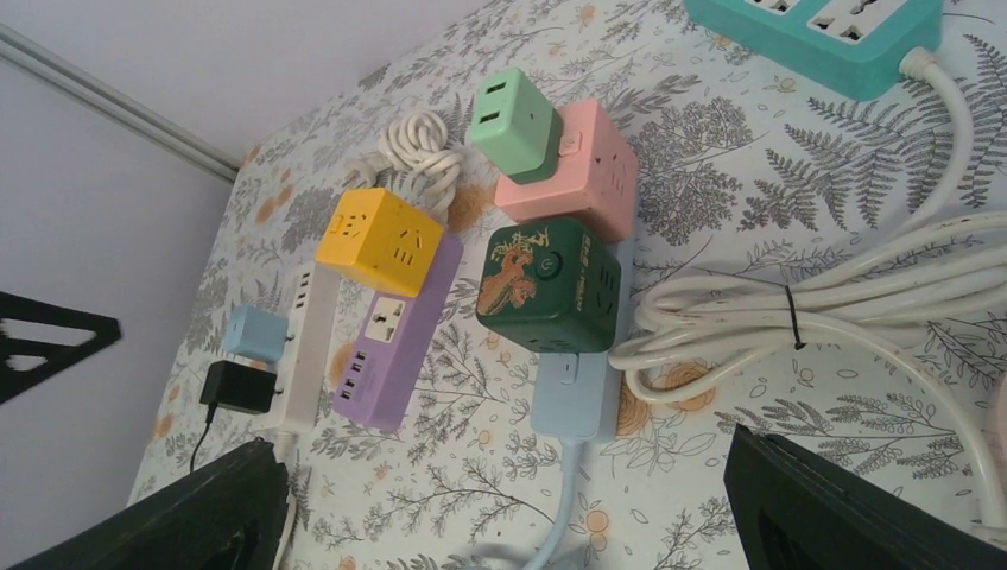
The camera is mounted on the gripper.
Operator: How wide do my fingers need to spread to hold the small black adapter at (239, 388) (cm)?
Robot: 3.6 cm
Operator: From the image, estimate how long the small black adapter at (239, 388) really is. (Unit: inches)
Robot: 2.1 in
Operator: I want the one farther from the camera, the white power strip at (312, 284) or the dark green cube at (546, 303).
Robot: the white power strip
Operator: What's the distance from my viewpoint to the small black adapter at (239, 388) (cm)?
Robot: 42.1 cm
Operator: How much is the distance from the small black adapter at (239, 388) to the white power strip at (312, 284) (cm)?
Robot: 11.1 cm
